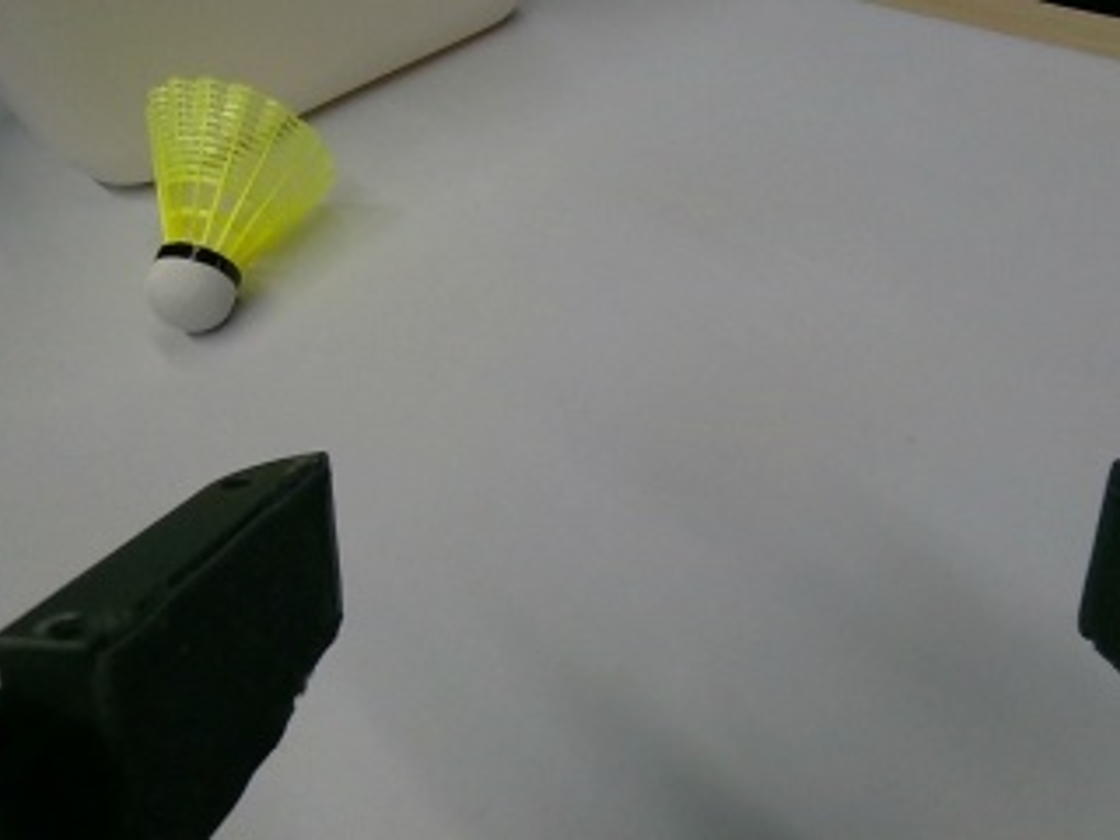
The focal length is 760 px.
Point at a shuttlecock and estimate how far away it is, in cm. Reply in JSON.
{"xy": [243, 166], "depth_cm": 26.2}
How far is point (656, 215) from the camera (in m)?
0.284
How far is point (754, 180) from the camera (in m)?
0.292
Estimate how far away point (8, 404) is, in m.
0.250
